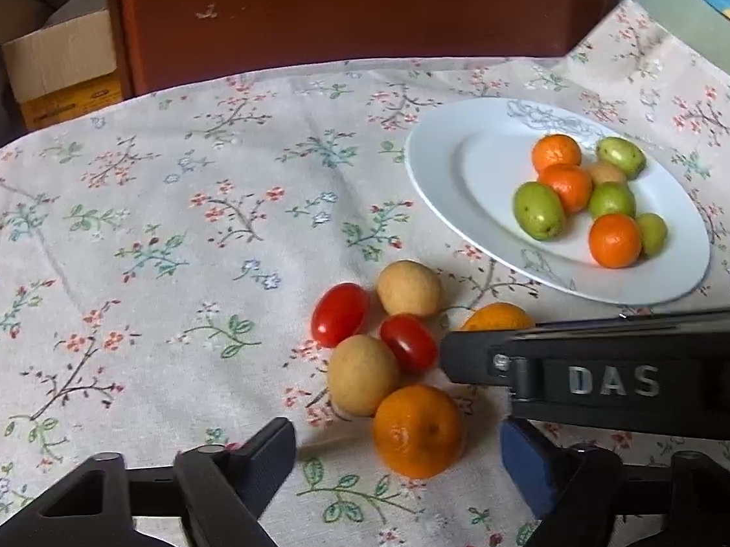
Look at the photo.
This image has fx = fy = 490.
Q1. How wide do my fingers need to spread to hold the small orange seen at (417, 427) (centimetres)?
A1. Approximately 3.0 centimetres

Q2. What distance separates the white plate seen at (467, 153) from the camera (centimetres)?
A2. Approximately 29.6 centimetres

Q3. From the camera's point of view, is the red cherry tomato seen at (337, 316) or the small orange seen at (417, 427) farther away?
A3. The red cherry tomato

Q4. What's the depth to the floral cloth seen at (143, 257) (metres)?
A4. Approximately 0.220 metres

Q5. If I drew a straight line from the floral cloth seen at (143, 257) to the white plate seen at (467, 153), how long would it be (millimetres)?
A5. Approximately 203 millimetres

